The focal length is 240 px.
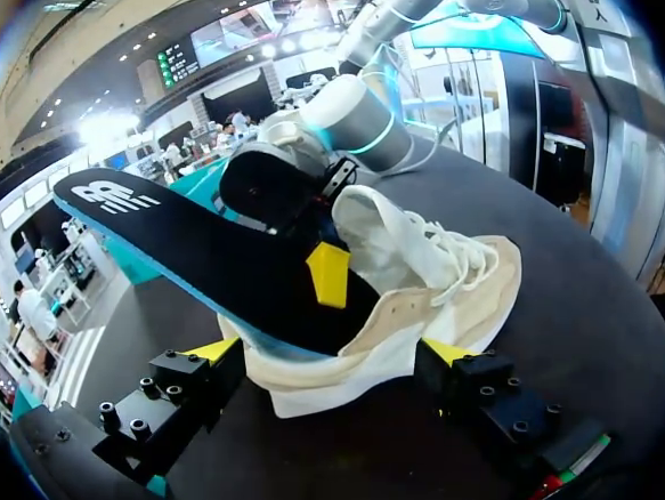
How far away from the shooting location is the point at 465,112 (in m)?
2.224

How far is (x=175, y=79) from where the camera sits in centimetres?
430.1

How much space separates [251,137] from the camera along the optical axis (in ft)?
11.375

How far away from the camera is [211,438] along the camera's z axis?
6.41 inches

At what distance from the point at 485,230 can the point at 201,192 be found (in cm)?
51.2

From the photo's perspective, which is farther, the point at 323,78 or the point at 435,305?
the point at 323,78

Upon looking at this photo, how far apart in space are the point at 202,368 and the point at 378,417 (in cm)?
15.9

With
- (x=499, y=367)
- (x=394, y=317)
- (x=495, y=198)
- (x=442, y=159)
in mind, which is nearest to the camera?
(x=499, y=367)

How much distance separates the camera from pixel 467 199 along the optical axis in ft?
1.272

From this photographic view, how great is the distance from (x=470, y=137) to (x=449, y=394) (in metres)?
2.111

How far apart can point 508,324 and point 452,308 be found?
4.02 inches

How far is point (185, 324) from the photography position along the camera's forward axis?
1.012 feet

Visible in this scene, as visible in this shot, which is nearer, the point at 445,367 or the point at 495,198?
the point at 445,367

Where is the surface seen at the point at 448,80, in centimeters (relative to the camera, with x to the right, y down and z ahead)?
(173.4, -252.1, 262.8)

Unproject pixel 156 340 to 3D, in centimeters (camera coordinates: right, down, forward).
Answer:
(-28.2, 14.6, 29.2)

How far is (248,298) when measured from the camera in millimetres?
117

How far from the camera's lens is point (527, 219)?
11.74 inches

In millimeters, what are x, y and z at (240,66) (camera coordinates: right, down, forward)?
(-2381, -4730, 4565)

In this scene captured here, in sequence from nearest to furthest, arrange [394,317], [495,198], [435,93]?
[394,317] < [495,198] < [435,93]

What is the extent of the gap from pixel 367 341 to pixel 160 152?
270.07 inches

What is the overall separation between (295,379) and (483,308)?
0.149 m

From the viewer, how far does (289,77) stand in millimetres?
4919

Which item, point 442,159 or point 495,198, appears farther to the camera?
point 442,159
